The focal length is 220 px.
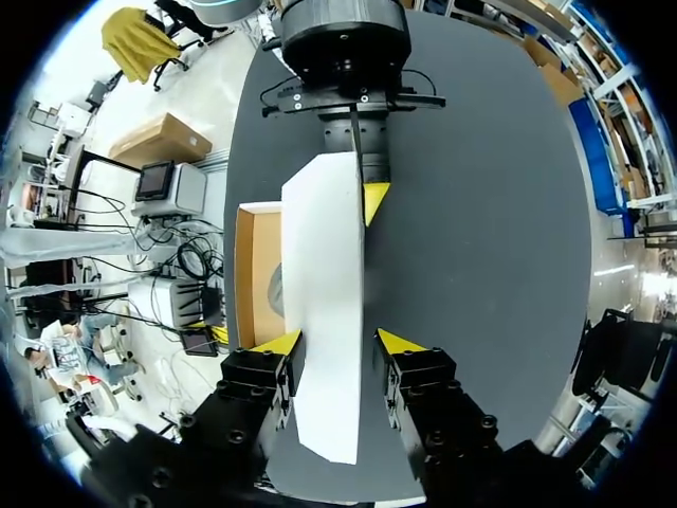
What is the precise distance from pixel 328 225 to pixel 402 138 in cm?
23.1

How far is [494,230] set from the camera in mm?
259

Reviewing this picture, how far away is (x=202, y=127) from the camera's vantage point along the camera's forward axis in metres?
1.118

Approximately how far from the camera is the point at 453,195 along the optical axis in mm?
263

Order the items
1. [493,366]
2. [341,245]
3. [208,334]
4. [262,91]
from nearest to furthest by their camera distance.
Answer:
[341,245] < [493,366] < [262,91] < [208,334]

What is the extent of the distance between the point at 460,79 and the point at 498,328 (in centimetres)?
41.9

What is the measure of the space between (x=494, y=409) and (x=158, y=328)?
1.831m

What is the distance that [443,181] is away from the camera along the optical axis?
0.264 metres

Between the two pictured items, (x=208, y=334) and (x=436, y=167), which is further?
(x=208, y=334)

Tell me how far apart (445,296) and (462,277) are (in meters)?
0.035

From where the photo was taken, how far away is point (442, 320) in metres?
0.265

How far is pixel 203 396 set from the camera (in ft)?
3.660

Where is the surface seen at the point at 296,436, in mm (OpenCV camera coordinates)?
(-76, 312, 282)

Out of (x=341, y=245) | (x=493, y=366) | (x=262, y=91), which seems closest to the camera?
(x=341, y=245)

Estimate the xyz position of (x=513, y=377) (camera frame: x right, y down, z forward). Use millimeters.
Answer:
(298, 212, 253)

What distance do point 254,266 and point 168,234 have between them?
1.009 meters

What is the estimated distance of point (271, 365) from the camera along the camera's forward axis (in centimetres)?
7.8

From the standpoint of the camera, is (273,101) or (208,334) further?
(208,334)

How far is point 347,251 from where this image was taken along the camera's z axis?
0.354 ft

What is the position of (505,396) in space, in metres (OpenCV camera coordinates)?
(0.292, 0.252, 0.253)

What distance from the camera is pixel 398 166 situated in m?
0.268

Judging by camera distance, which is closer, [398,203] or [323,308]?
[323,308]

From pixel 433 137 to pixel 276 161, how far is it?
0.730ft
